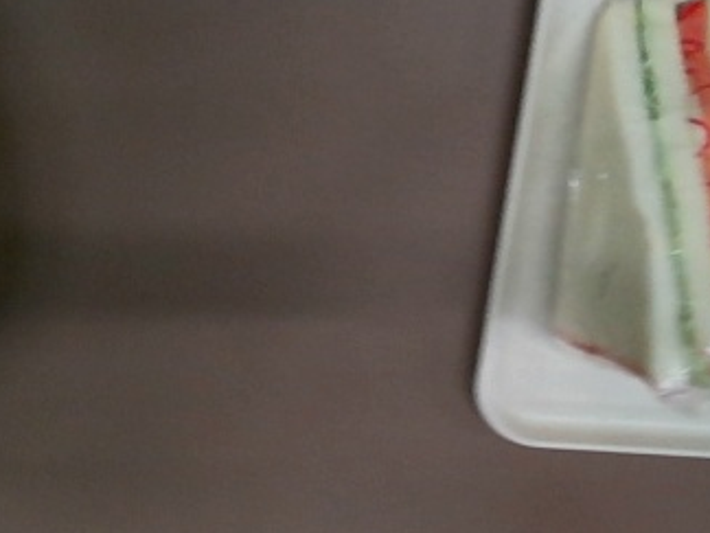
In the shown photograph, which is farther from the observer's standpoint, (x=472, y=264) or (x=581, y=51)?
(x=472, y=264)

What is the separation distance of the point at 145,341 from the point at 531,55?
20.5 cm

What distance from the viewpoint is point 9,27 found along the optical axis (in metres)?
0.33

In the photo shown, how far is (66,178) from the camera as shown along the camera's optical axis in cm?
35.2

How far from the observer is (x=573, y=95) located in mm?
334

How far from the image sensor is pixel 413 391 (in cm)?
39.3

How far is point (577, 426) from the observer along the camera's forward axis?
0.40 meters

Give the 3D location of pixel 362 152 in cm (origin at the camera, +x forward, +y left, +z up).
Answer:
(34.7, -0.3, 4.6)

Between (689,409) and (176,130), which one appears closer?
(176,130)

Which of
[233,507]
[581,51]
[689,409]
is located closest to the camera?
[581,51]

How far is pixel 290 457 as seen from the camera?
409 mm

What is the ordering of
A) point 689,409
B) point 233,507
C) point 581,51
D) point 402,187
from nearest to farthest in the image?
point 581,51, point 402,187, point 689,409, point 233,507

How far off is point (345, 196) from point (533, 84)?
8.8cm

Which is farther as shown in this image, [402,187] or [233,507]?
[233,507]

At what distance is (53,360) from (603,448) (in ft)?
0.85

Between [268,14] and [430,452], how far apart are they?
0.702ft

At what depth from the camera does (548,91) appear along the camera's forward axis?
0.33m

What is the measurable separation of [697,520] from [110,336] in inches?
11.91

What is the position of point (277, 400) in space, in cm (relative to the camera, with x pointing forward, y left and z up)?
(39.5, 3.6, -6.2)

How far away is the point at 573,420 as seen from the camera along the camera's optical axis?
0.40 m

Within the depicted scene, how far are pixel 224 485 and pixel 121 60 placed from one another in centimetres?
20.6

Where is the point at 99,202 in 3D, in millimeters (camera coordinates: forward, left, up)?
(356, 106, 26)

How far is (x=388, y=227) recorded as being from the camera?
14.16 inches
